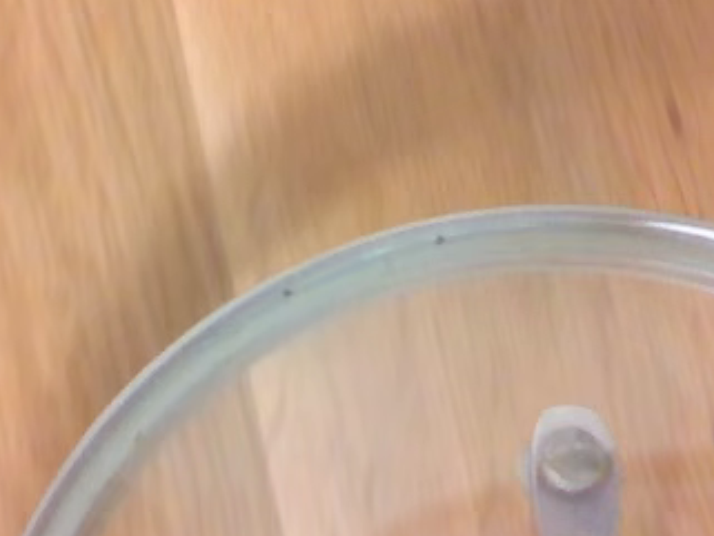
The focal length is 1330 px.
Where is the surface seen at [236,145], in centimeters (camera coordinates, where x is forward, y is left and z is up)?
(20.5, 1.9, 1.9)

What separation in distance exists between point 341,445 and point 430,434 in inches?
0.54

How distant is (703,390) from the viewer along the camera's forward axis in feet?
0.682

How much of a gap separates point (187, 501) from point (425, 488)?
3.6cm

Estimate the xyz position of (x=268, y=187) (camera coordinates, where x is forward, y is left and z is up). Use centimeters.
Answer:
(20.5, 1.4, 1.2)

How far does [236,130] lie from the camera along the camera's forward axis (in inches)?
8.08

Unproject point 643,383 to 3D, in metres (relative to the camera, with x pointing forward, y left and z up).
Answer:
(0.207, -0.044, -0.018)

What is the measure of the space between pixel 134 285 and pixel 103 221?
0.036 ft

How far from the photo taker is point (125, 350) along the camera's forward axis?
0.200m

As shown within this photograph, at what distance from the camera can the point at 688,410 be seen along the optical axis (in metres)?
0.207

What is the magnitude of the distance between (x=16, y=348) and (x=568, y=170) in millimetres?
89

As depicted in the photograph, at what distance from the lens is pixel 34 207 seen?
20.1cm

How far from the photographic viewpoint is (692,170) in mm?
212

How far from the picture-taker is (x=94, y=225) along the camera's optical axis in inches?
7.93

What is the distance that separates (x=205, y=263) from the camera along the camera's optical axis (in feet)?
0.665

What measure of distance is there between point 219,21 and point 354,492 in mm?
76

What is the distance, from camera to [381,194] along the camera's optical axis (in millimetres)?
206

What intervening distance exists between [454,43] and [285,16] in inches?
1.06
